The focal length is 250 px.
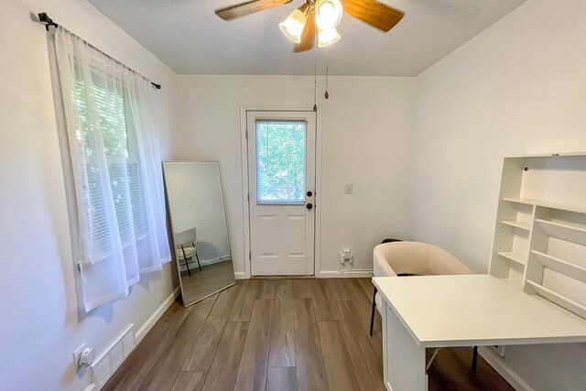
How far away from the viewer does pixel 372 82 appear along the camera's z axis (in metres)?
2.89

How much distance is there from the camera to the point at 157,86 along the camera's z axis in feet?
7.45

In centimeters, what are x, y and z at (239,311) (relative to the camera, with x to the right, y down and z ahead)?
(-52, 113, 244)

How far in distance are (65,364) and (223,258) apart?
1631 millimetres

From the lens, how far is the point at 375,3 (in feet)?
4.01

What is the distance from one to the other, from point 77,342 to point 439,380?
7.40 ft

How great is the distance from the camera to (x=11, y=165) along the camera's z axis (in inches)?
43.7

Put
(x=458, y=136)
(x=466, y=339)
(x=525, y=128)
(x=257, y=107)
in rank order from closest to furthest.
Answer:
(x=466, y=339) → (x=525, y=128) → (x=458, y=136) → (x=257, y=107)

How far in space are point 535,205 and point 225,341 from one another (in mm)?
2274

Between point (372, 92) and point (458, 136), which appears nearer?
point (458, 136)

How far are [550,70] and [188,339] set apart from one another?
3.06 metres

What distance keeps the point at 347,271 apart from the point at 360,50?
2415mm

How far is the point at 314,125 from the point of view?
9.57 ft

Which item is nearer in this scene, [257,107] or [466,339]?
[466,339]

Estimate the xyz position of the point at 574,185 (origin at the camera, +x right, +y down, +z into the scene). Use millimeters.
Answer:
(1465, -52, 1307)

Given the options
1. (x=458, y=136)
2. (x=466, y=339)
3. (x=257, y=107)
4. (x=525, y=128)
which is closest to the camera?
(x=466, y=339)

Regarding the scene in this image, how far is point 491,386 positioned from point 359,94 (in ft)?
9.08

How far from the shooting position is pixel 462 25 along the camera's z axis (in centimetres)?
180

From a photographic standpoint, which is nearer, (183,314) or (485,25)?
(485,25)

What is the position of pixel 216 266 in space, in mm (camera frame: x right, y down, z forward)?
(-873, 805, 2869)

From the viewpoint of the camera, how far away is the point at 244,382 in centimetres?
165

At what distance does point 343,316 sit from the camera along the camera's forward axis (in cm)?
237

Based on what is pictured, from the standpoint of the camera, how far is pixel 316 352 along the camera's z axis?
1907 mm
